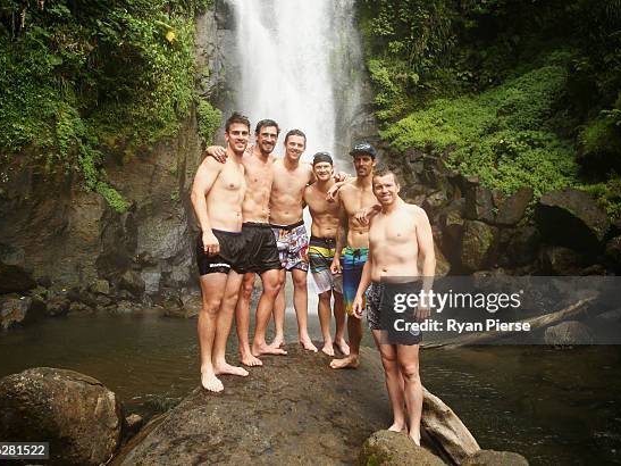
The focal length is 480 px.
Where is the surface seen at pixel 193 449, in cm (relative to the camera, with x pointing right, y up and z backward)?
(-89, -164, -366)

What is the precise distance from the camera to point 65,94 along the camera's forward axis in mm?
11466

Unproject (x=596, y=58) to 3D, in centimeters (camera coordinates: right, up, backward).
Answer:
(709, 432, -1179)

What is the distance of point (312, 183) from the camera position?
207 inches

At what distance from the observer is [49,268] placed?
1153 cm

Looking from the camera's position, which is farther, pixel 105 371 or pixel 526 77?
pixel 526 77

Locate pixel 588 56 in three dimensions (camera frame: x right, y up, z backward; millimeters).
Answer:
(7060, 4481, -12080)

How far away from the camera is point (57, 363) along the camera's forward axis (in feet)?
26.2

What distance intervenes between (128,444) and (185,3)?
13.8 metres

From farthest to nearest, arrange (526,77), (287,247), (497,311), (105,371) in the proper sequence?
(526,77) > (497,311) > (105,371) > (287,247)

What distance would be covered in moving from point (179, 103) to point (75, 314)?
6138 mm

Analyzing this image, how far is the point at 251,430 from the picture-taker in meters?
3.88

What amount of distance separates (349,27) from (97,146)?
11.0 m

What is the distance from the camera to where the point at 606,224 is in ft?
32.8

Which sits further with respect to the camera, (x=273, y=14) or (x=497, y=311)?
(x=273, y=14)

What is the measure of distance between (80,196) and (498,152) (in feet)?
37.1

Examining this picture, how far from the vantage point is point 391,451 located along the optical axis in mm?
3458

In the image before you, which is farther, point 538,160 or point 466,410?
point 538,160

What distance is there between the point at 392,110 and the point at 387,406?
14.3m

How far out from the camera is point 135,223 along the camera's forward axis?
13.3 meters

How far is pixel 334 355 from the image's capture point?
210 inches

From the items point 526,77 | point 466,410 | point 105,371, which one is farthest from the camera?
point 526,77

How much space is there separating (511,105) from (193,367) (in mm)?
12531
